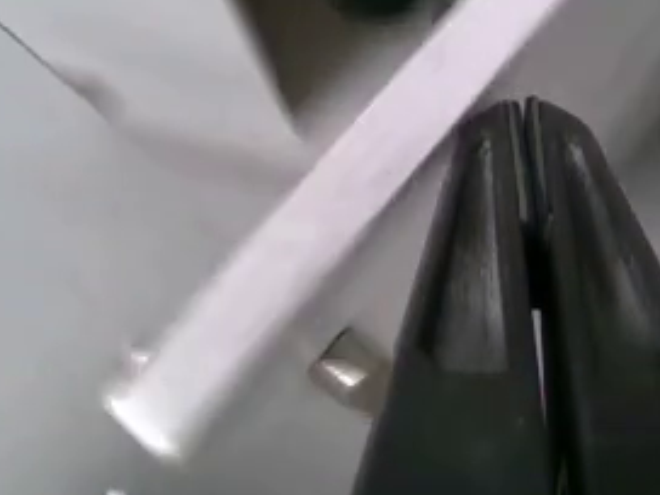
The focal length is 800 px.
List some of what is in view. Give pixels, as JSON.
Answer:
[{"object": "metal handle", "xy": [340, 370]}]

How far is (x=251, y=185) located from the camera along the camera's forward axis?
959 millimetres

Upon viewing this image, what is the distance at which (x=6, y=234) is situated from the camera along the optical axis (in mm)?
1009

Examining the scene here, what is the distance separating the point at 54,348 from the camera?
3.196ft

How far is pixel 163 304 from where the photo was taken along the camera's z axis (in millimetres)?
960

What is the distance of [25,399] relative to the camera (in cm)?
97.0

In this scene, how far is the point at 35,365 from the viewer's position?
3.196 feet

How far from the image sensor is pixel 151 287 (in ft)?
3.189
